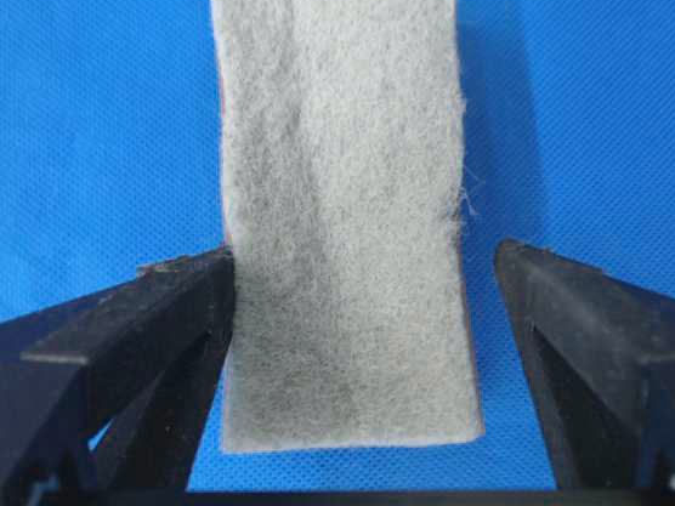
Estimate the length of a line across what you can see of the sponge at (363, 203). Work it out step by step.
Actual size: about 4.9 cm
Endpoints: (223, 207), (457, 201)
Apparent size = sqrt((457 - 223)^2 + (207 - 201)^2) = 234 px
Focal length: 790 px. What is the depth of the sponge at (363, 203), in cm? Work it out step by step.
Distance = focal length * actual size / apparent size = 790 * 4.9 / 234 = 16.5 cm
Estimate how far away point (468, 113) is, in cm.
20.4
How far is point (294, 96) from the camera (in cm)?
16.5
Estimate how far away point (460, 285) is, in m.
0.17
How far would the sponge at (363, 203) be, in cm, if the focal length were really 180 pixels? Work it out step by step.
Distance = focal length * actual size / apparent size = 180 * 4.9 / 234 = 3.8 cm
